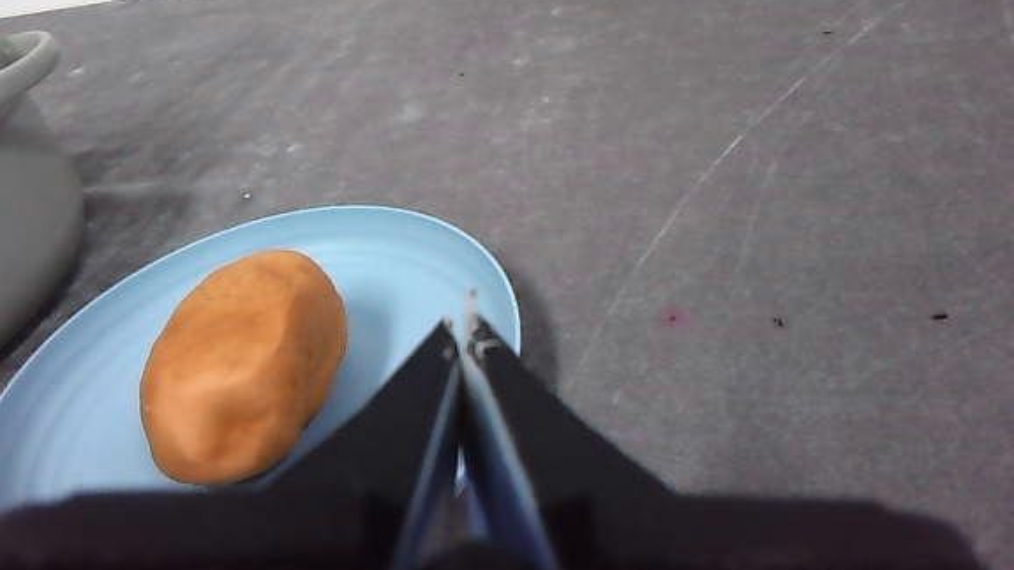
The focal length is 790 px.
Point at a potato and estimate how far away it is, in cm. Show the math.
Pixel: (240, 371)
Opposite edges: (166, 474), (315, 263)
Apparent size = √((315 - 166)² + (474 - 263)²) = 258 px
Physical size ≈ 8.4 cm
Depth = focal length · physical size / apparent size = 790 · 8.4 / 258 = 25.7 cm
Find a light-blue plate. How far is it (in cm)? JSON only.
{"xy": [59, 435], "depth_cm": 30.1}
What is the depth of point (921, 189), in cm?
33.3
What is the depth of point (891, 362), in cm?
26.4
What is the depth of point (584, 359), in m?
0.293
